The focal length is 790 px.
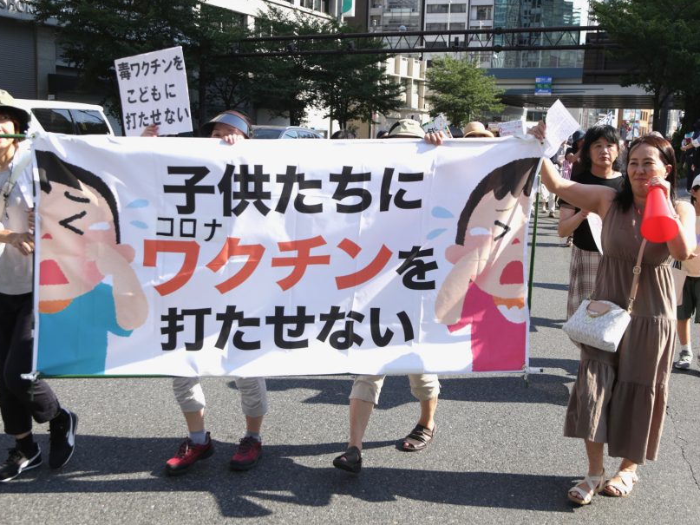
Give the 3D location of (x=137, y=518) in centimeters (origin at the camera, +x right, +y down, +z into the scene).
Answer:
(-94, 113, 350)

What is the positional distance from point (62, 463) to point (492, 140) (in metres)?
2.70

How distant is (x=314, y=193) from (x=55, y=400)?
163 centimetres

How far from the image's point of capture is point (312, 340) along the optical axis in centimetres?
392

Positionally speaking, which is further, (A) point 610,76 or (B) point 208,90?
(A) point 610,76

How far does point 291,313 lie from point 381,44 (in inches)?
1590

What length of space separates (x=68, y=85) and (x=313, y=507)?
108ft

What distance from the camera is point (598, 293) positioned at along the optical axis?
3797 millimetres

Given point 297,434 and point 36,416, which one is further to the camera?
point 297,434

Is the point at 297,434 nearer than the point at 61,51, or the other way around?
the point at 297,434

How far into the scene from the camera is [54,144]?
3795mm

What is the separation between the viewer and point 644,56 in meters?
26.0

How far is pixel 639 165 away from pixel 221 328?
2.12 meters

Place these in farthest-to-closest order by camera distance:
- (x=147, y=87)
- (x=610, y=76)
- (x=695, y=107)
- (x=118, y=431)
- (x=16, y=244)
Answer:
1. (x=610, y=76)
2. (x=695, y=107)
3. (x=147, y=87)
4. (x=118, y=431)
5. (x=16, y=244)

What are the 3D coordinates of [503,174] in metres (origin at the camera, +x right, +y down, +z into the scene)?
(0.78, -0.45, 4.02)

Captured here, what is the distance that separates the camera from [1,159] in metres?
3.73

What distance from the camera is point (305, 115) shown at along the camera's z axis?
149ft

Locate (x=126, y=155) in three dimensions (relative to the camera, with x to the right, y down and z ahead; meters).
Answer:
(-1.09, -0.52, 3.85)

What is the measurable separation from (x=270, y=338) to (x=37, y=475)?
1.33 meters

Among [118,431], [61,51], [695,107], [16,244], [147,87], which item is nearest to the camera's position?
[16,244]

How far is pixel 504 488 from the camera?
3890mm

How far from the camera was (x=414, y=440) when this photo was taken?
14.4ft

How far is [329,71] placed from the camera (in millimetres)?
42001
